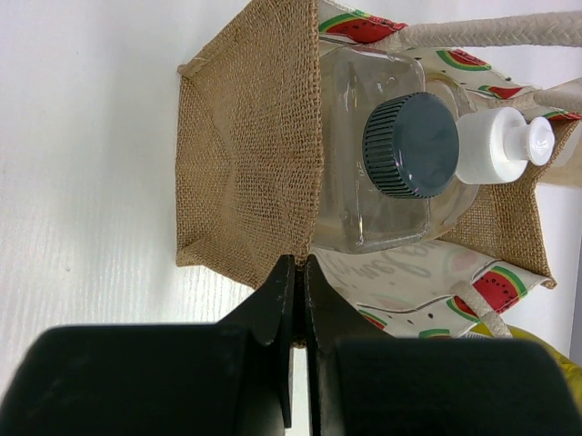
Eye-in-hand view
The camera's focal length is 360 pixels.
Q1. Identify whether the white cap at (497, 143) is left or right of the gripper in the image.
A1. right

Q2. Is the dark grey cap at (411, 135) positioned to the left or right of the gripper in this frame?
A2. right

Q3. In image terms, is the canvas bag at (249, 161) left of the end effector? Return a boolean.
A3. true

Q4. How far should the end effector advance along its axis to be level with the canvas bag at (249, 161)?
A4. around 4.4 cm

